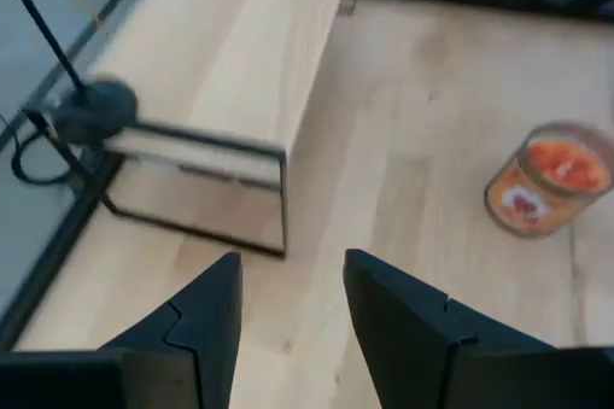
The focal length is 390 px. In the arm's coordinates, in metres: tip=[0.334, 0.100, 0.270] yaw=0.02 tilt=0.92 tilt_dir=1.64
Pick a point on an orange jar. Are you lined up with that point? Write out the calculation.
Orange jar: pixel (566, 167)
Going straight down, the gripper lands at: (285, 388)
Gap right in the picture ≈ 0.254 m
Gap up in the picture ≈ 0.163 m
Picture right, in the arm's axes = (cos(yaw), sin(yaw)) = (cos(0.02), sin(0.02)) = (1.000, 0.020)
Picture up, in the arm's axes = (-sin(yaw), cos(yaw)) = (-0.020, 1.000)
Move = gap right · picture right + gap up · picture up = 0.254 · (1.000, 0.020) + 0.163 · (-0.020, 1.000) = (0.251, 0.168) m
Goal = tip + move = (0.334, 0.100) + (0.251, 0.168) = (0.585, 0.268) m
Distance to move = √(0.251² + 0.168²) = 0.302 m
Lined up (within 0.02 m)? 0.302 ≥ 0.02, so no
